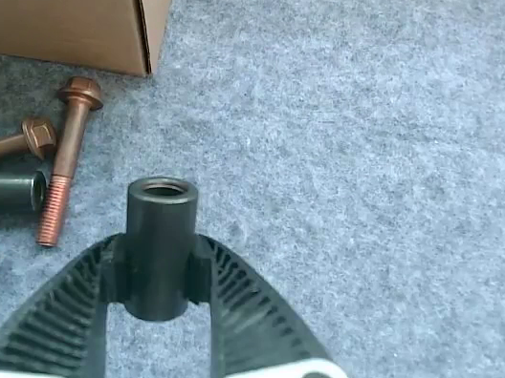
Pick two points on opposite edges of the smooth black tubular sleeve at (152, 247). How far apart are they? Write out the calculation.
Physical size ≈ 2.0 cm
Opposite edges: (120, 243), (189, 253)
Size in pixels = √((189 − 120)² + (253 − 243)²) = 70 px
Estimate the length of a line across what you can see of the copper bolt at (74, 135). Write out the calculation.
Physical size ≈ 6.7 cm
Opposite edges: (61, 228), (83, 78)
Size in pixels = √((83 − 61)² + (228 − 78)²) = 152 px
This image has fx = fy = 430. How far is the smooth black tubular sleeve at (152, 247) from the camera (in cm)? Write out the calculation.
Distance = focal length × physical size / size in pixels = 430 × 2.0 / 70 = 12.3 cm
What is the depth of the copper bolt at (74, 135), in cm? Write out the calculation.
Distance = focal length × physical size / size in pixels = 430 × 6.7 / 152 = 19.0 cm
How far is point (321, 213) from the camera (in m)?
0.189
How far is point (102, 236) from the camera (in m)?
0.186
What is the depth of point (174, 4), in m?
0.221
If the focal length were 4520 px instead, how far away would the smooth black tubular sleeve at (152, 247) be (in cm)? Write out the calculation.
Distance = focal length × physical size / size in pixels = 4520 × 2.0 / 70 = 129.1 cm
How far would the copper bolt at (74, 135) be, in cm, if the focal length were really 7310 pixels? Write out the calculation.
Distance = focal length × physical size / size in pixels = 7310 × 6.7 / 152 = 322.2 cm
